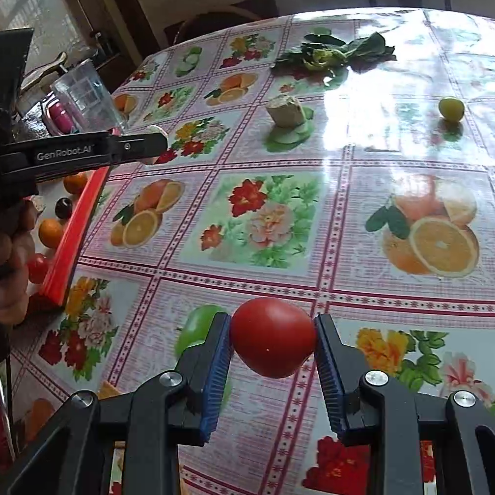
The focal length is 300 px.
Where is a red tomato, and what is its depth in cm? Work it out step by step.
Pixel: (272, 334)
Edge pixels: (239, 307), (302, 361)
Size in pixels = sqrt((302 - 239)**2 + (361 - 307)**2) = 83 px
True size ~ 3.1 cm
Depth = focal length * true size / size in pixels = 300 * 3.1 / 83 = 11.2 cm
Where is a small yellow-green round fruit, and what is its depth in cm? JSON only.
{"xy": [452, 108], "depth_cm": 22.6}
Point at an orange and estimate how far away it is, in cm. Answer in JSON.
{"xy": [447, 248], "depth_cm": 16.7}
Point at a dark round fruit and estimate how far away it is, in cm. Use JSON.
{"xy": [65, 204], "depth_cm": 31.2}
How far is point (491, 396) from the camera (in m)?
0.11
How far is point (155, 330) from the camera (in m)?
0.19
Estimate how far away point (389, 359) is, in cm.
14.0
